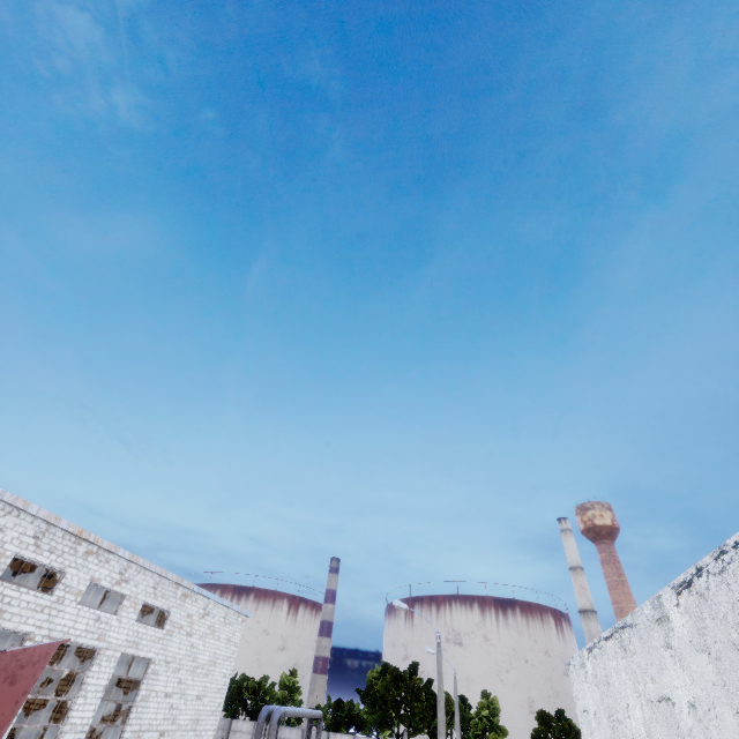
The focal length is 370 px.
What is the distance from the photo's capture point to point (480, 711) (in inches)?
1610

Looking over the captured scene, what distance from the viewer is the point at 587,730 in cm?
1334

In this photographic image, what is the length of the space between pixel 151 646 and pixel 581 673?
79.9ft

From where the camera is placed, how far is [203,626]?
27.9 m

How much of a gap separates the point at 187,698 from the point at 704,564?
33298mm

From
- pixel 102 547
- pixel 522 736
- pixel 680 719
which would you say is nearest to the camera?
pixel 680 719

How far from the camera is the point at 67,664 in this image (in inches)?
977

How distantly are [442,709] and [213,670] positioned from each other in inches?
816

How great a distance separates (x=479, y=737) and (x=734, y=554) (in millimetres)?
51370

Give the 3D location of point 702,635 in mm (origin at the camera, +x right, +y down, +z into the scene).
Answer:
(5617, 4488, 6230)

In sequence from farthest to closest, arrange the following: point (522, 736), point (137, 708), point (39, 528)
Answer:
point (522, 736), point (137, 708), point (39, 528)

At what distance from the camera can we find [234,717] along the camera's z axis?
45.6 m

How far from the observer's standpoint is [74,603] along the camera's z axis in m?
18.9

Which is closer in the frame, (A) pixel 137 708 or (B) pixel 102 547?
(B) pixel 102 547

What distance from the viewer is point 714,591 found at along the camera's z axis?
230 inches

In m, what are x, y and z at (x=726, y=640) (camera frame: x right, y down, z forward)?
(5.46, 4.14, 5.65)

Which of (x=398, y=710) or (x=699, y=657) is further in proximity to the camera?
(x=398, y=710)

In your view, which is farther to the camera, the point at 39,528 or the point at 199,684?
the point at 199,684

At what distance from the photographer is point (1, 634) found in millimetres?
27047

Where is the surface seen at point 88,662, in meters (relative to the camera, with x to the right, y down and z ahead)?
(-15.44, 16.08, 20.30)

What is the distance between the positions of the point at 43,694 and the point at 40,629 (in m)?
12.4

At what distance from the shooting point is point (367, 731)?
44156 millimetres

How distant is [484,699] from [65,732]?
42.1 m
